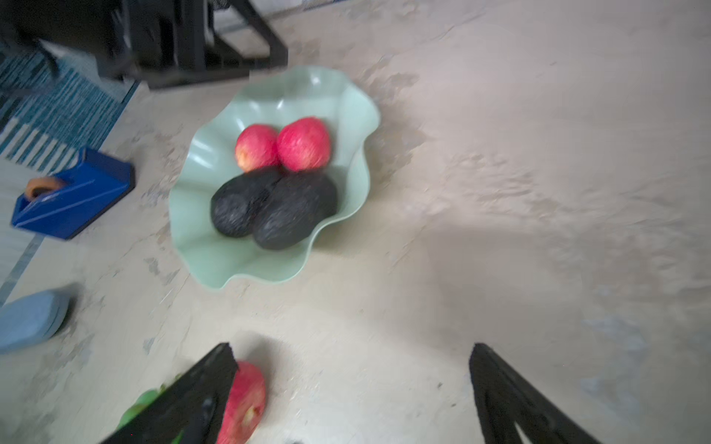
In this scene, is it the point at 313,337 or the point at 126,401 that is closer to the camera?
the point at 313,337

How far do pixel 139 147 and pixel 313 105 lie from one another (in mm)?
392

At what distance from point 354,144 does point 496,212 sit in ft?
0.457

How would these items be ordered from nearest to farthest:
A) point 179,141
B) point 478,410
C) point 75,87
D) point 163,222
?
point 478,410 → point 163,222 → point 179,141 → point 75,87

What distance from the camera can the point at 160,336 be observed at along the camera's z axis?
285 mm

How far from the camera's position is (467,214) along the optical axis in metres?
0.221

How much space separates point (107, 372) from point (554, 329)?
45.3cm

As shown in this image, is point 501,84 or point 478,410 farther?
point 501,84

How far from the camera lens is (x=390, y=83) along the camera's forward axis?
31.0cm

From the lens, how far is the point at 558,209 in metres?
0.200

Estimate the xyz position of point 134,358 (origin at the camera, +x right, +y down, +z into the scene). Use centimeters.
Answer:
(-24.8, 15.0, 28.5)

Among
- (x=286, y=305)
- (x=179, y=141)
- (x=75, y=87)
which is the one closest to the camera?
(x=286, y=305)

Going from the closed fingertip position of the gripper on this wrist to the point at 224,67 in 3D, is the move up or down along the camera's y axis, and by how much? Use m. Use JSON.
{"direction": "up", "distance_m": 0.135}

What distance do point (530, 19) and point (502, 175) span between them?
0.189 m

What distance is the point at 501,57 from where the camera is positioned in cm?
27.1

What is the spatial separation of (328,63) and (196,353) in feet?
1.254

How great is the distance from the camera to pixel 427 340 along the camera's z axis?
0.196 metres

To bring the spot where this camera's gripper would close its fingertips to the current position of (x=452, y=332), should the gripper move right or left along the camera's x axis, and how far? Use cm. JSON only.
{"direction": "right", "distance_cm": 7.9}

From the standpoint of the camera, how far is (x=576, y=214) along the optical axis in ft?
0.639

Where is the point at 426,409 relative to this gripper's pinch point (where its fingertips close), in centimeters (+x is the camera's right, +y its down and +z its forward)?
(5.5, 7.9, 8.7)

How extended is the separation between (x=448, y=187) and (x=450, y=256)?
6.3 cm

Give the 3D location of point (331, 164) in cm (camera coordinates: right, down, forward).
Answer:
(-2.3, -5.8, 28.5)

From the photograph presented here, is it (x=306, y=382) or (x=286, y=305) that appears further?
(x=286, y=305)

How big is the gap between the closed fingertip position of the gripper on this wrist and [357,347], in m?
0.128

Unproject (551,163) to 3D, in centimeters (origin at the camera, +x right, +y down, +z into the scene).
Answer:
(17.1, -4.4, 21.4)

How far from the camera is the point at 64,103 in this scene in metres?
0.516

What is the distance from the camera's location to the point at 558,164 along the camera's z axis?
21.2 cm
